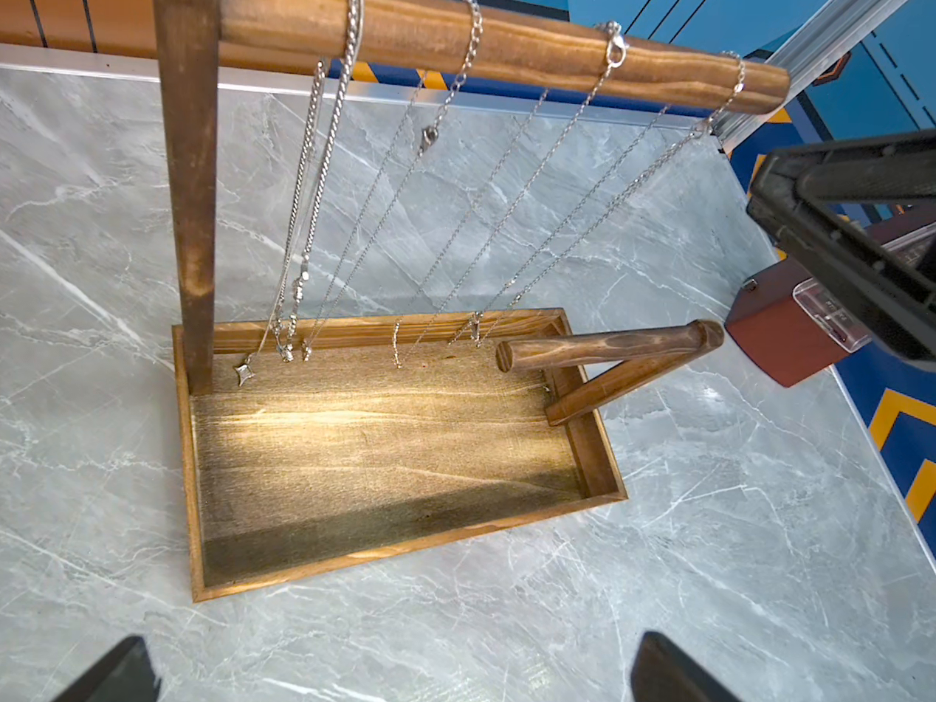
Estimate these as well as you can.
Compared with the jaws, the jewelry display stand at (350, 460) is further to the left in the image.
The correct sideways move for the gripper to line up with the round wooden rod at (281, 8) is to the left.
Looking at the image, the jewelry display stand at (350, 460) is positioned relative to the round wooden rod at (281, 8) in this vertical direction: down.
